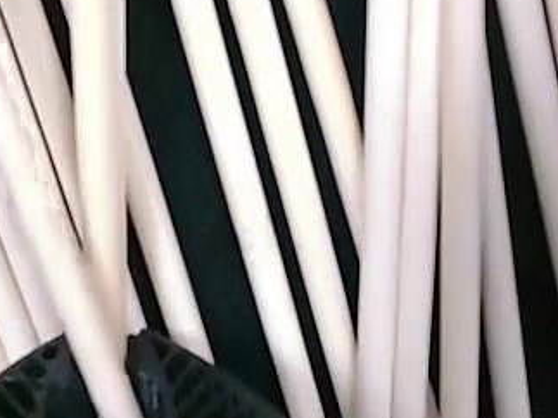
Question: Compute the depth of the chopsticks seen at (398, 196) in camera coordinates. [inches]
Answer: 5.0 inches

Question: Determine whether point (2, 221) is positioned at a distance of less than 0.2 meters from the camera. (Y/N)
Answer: Y

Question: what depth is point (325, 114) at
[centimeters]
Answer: 12.2 centimeters

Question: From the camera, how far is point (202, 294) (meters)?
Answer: 0.125 meters

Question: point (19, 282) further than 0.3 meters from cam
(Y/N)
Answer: N

